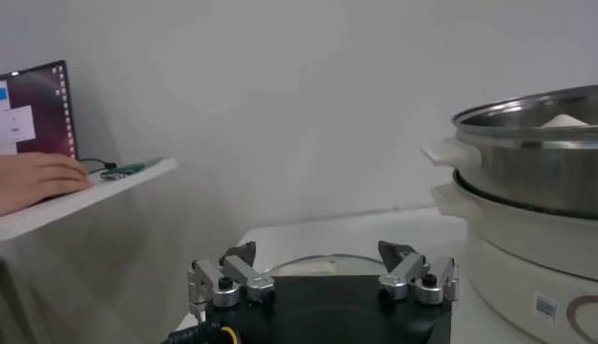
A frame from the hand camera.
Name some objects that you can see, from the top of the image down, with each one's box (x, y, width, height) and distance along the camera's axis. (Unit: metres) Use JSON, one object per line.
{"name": "computer monitor", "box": [0, 61, 78, 97], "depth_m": 0.683}
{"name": "stainless steel steamer basket", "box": [422, 85, 176, 134], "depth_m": 0.276}

